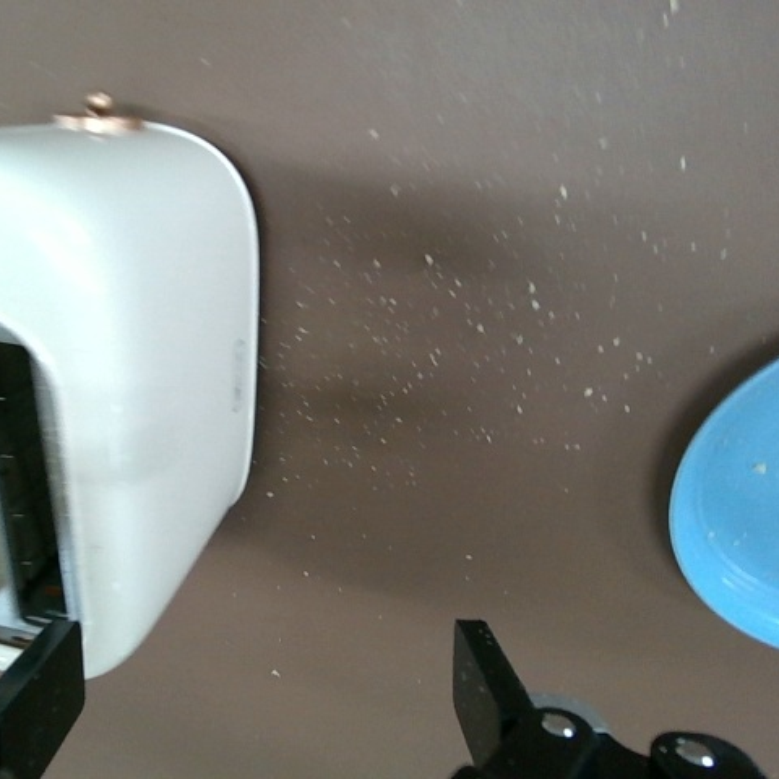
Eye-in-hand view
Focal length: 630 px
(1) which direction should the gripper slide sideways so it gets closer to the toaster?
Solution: Left.
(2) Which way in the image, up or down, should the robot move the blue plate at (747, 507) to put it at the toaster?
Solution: Up.
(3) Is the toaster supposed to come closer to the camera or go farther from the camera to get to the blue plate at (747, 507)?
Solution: Farther.
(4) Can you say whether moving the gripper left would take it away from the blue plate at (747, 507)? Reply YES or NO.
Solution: YES.
